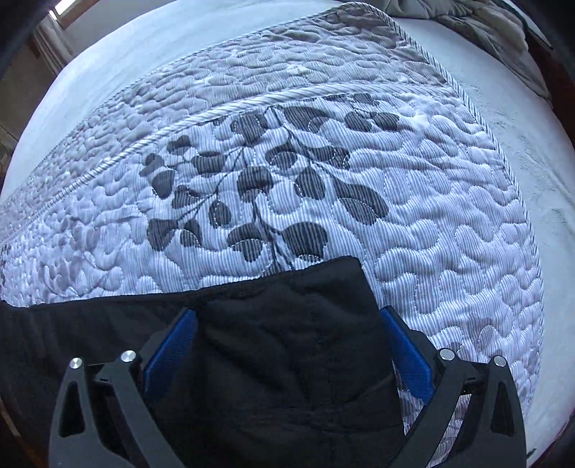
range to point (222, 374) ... 12.6 cm
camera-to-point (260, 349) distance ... 12.7 cm
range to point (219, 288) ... 14.1 cm
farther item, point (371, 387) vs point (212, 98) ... point (212, 98)
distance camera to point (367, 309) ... 12.3 cm
